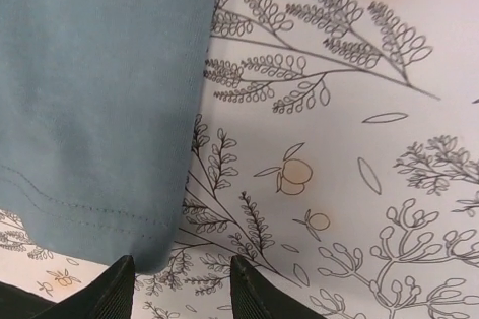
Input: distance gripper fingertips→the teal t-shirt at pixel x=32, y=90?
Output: ~8.1 centimeters
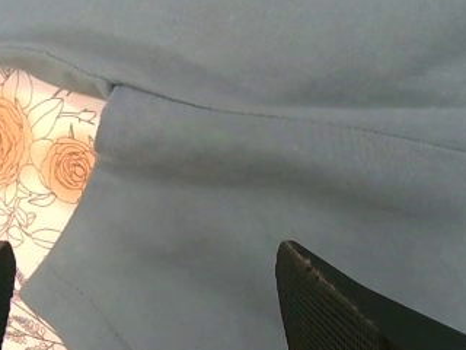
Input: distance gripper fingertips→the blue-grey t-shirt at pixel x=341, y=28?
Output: ~9.3 centimeters
